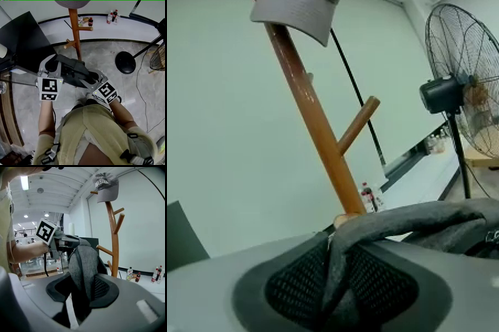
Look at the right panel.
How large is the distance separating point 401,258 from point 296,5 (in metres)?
0.271

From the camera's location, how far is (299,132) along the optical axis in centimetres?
98.0

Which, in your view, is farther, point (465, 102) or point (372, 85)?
point (372, 85)

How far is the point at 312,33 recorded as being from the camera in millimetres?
172

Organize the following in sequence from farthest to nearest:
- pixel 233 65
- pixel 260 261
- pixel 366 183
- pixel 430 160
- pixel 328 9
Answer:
pixel 430 160
pixel 366 183
pixel 233 65
pixel 328 9
pixel 260 261

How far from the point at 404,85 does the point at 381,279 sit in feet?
6.296

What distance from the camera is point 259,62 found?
855mm

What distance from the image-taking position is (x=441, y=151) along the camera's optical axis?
176.4cm

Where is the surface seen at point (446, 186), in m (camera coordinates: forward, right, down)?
(1.512, 1.161, 0.220)

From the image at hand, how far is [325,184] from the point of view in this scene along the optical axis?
1.048 metres

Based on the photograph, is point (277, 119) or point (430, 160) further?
point (430, 160)

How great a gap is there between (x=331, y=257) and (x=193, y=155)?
911 millimetres

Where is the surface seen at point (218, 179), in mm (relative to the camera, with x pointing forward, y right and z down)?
(743, -577, 75)

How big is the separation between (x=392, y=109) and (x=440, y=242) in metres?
1.538

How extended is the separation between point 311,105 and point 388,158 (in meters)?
1.257

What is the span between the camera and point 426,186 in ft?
4.424

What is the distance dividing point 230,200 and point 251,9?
127.0 cm

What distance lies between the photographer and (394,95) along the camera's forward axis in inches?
57.88

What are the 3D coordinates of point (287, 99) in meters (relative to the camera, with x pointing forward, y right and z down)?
(0.945, -0.278, -0.402)

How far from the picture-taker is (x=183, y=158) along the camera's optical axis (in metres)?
0.656

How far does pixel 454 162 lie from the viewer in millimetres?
1660

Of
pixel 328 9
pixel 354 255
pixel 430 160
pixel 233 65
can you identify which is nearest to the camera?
pixel 354 255

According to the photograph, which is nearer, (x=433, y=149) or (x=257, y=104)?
(x=257, y=104)
